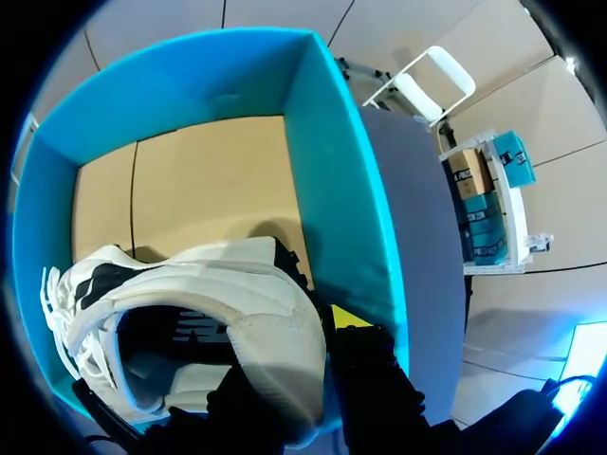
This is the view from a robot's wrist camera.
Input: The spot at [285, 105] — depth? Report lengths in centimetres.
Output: 21.2 cm
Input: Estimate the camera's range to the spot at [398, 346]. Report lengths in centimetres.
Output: 9.8 cm
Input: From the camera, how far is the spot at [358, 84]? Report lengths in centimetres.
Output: 136.6 cm
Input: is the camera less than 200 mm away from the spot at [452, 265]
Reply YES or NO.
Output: NO
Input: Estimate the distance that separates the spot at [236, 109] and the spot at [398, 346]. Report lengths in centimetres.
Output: 28.3 cm
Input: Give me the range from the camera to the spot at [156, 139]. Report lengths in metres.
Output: 0.175 m
